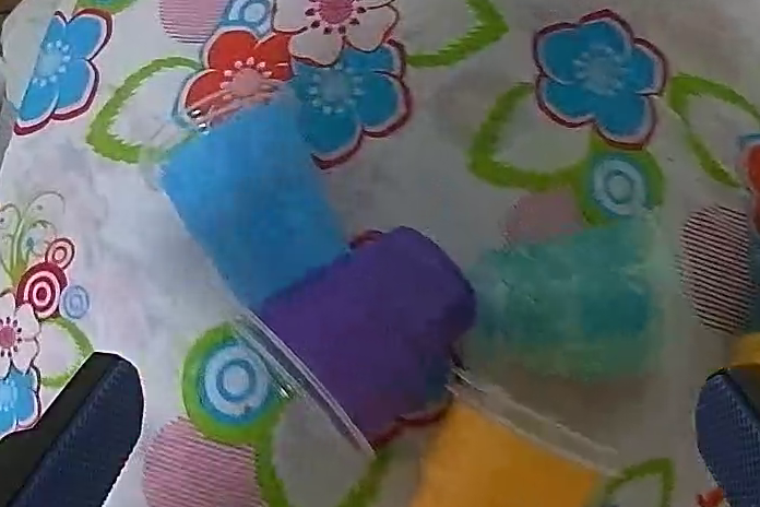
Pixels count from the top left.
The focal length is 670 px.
Question: In the wrist camera image, does the blue cup at (245, 197) need to be moved right or left to be at the purple cup at (370, 344)?
Answer: right

Question: In the wrist camera image, does the purple cup at (370, 344) need to be moved right or left to be at the green cup at (567, 301)?
Answer: right

Question: In the image, is the green cup at (567, 301) down or up with respect to the blue cup at (245, 197)?
Answer: down

Question: Is a gripper opening of 14cm too small to fit around the green cup at (567, 301)?
Answer: No

Question: To get the blue cup at (245, 197) onto the purple cup at (370, 344), is the required image direction down or up?
Answer: down

